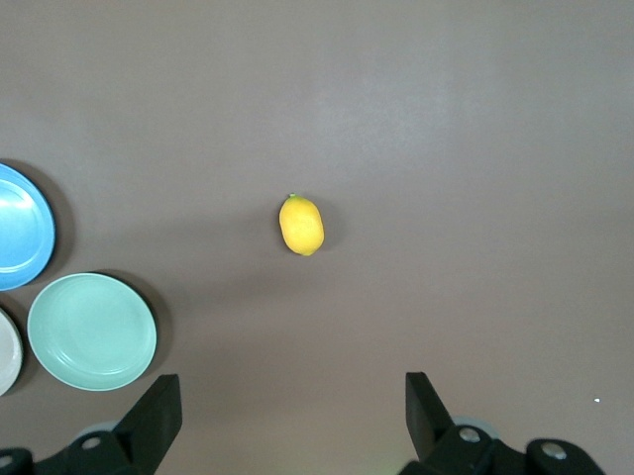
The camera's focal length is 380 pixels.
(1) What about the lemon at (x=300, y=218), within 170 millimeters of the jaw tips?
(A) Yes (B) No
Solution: B
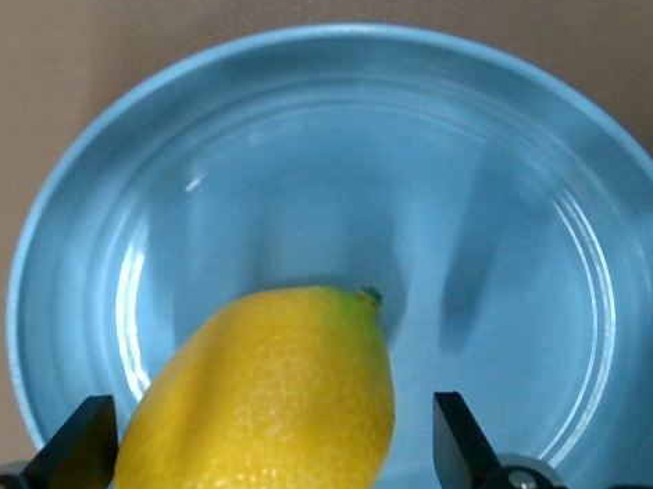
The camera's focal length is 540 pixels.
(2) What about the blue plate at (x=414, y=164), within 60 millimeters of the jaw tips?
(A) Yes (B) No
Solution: B
